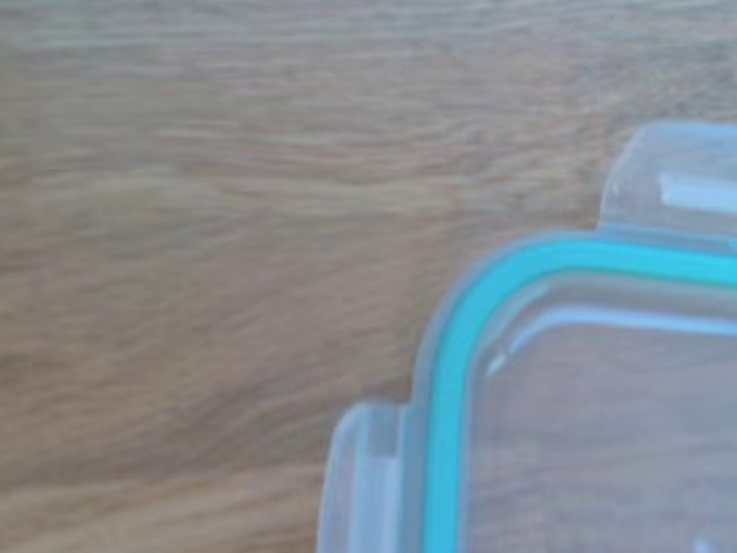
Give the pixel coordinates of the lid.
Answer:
(631,442)

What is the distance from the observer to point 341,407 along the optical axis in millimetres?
201

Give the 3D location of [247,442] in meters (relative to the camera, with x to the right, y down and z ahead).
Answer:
(-0.024, 0.033, 0.196)

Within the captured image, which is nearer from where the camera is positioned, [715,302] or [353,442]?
[353,442]

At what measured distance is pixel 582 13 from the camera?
22.6 centimetres

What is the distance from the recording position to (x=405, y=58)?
0.702ft

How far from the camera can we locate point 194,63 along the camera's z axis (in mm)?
203

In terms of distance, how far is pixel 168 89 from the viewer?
0.201 m

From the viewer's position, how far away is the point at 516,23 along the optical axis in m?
0.222

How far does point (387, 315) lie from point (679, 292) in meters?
0.069

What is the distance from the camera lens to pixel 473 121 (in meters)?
0.216

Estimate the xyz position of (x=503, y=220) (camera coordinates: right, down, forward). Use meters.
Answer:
(0.030, -0.013, 0.215)

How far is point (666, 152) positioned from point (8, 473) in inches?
6.23

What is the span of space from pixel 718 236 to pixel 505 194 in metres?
0.053

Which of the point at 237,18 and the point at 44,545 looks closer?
the point at 44,545

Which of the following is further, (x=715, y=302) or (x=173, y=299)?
(x=715, y=302)

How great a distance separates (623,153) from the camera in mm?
224
